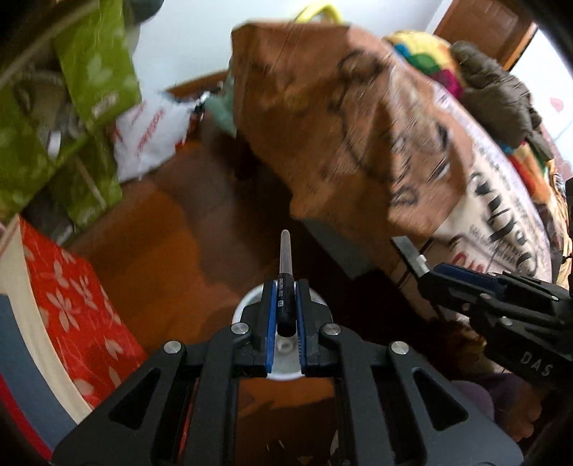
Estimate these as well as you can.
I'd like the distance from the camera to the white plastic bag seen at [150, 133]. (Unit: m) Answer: approximately 0.530 metres
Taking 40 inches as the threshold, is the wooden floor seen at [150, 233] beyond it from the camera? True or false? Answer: false
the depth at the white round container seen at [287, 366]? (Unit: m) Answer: approximately 0.391 metres
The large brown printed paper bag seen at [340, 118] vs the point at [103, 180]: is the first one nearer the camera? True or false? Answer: true
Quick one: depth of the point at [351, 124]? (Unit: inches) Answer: approximately 9.2 inches
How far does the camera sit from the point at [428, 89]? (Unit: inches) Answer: approximately 10.8 inches
